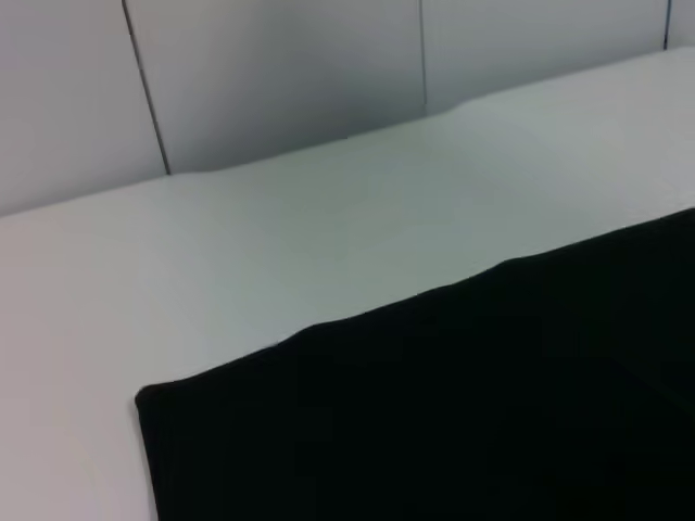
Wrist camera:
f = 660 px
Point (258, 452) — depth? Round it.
Roughly 35 centimetres

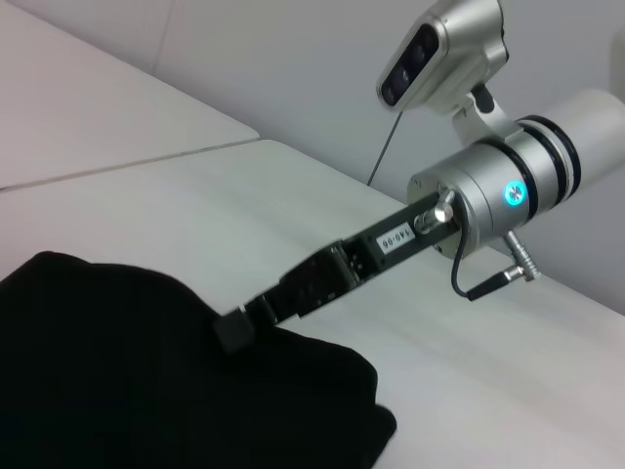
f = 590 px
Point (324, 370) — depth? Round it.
Roughly 37 centimetres

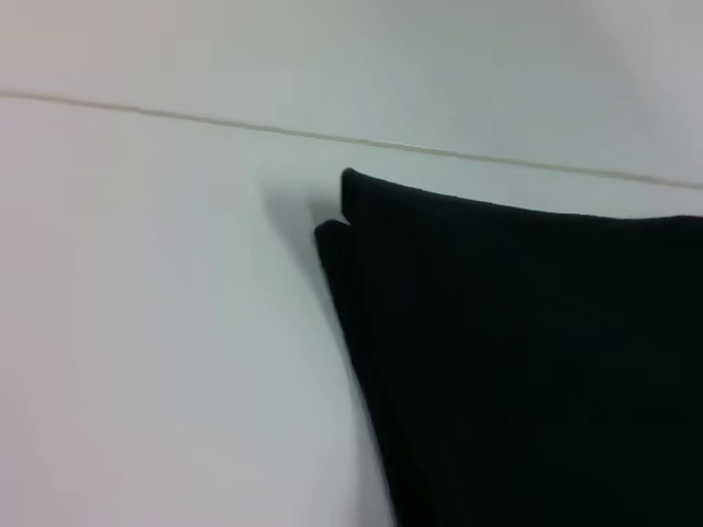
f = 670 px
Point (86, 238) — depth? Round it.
Roughly 27 centimetres

